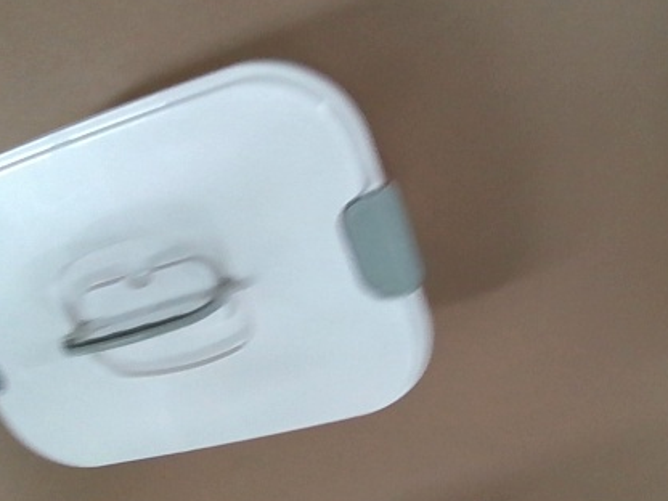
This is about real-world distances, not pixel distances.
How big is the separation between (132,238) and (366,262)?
146mm

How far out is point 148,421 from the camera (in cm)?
45.0

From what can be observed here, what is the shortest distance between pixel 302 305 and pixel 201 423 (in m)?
0.131

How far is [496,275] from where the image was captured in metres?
0.529

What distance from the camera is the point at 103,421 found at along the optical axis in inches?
17.99

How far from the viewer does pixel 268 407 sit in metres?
0.427

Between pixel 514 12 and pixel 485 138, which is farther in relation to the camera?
pixel 485 138

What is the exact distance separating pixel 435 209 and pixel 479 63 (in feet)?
0.383

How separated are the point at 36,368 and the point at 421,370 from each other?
0.276m

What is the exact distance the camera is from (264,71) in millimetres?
337

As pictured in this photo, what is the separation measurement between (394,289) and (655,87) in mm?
255

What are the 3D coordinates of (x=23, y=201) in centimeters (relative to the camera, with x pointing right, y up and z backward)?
(-19.3, 3.0, -38.6)

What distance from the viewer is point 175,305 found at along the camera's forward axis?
0.402m

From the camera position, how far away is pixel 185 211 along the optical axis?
372mm

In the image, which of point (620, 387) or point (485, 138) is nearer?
point (485, 138)

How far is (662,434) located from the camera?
572 mm

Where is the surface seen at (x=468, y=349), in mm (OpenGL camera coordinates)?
(122, -90, -562)

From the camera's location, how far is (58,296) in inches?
16.27

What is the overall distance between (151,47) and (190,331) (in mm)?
229

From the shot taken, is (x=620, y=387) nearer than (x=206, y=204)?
No

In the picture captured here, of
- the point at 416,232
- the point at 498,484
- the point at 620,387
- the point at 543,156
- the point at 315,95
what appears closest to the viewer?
the point at 315,95

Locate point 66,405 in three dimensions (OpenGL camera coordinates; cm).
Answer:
(-19.9, -11.6, -45.5)

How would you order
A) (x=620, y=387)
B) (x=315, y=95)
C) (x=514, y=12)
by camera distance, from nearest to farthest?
(x=315, y=95)
(x=514, y=12)
(x=620, y=387)
